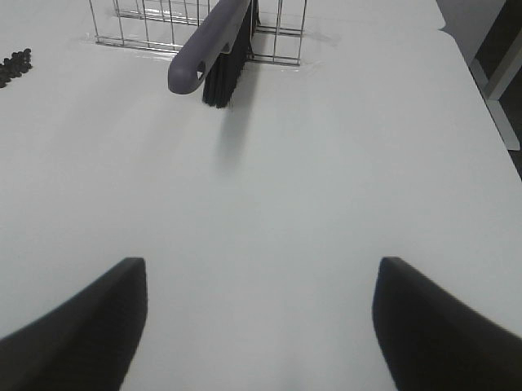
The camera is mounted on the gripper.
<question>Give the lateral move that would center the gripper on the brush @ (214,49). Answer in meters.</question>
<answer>0.030 meters left</answer>
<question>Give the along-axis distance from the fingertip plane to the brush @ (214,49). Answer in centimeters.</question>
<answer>around 21.7 centimeters</answer>
